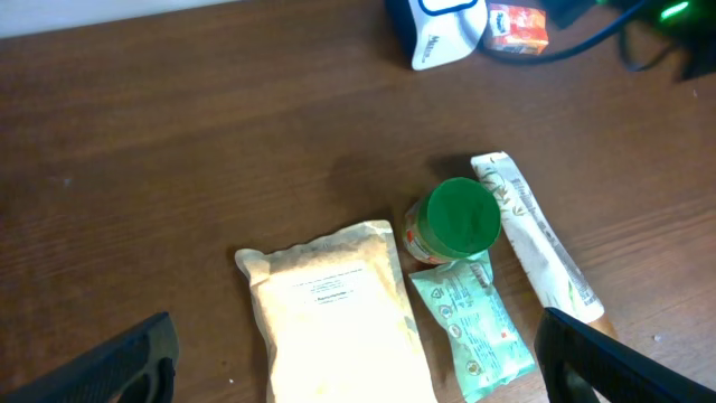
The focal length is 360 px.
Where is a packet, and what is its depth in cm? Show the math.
Position in the image: (331, 303)
Endpoints: (267, 342), (411, 309)
Size in pixels = sqrt((411 - 267)^2 + (342 - 309)^2) = 148 px
True size: about 13.3 cm
Distance = focal length * true size / size in pixels = 360 * 13.3 / 148 = 32.4 cm
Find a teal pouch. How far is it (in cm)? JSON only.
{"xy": [493, 359], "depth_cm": 32.1}
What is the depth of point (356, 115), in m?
0.404
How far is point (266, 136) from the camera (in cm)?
38.2
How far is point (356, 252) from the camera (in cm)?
34.3
